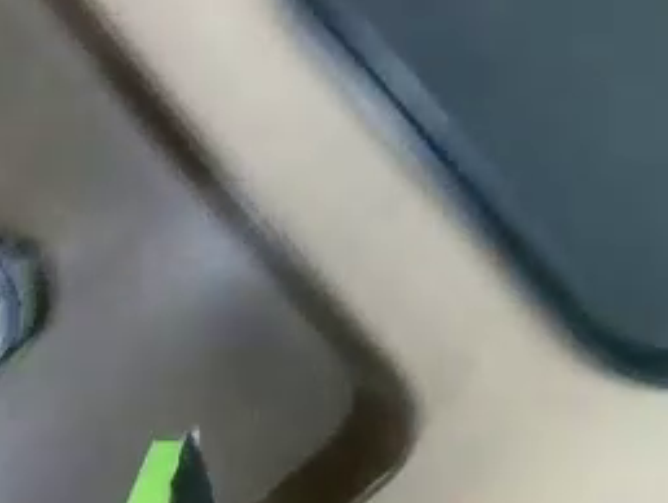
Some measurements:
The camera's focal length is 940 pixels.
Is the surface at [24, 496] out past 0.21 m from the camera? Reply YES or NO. YES
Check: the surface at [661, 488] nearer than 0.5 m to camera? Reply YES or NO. YES
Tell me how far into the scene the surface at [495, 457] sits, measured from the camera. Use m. 0.351
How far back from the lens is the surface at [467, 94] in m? 0.330
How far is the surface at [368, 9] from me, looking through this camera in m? 0.327
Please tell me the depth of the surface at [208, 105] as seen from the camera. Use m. 0.333
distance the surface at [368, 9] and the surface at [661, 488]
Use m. 0.219
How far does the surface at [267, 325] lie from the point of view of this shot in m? 0.341
